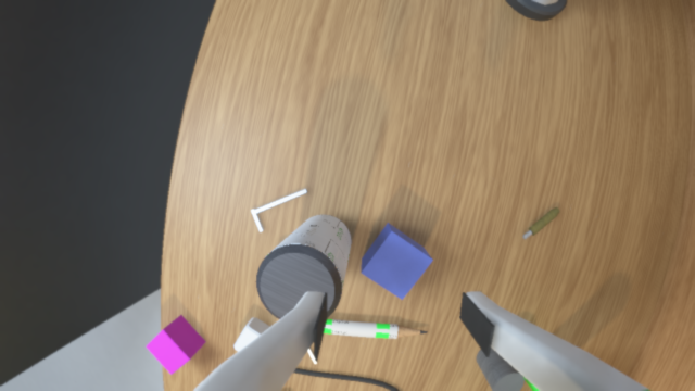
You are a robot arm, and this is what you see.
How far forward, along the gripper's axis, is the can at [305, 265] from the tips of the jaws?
3.4 centimetres.

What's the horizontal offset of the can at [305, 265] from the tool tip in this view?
Left by 4.8 centimetres.

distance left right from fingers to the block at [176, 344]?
Left by 21.4 centimetres.

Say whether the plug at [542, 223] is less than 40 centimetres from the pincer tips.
Yes.

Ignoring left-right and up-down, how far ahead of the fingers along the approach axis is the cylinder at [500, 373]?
11.4 centimetres.

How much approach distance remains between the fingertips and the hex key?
16.3 centimetres.

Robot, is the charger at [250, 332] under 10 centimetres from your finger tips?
No.

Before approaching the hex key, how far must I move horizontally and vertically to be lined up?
Left by 10.1 centimetres and up by 3.5 centimetres.

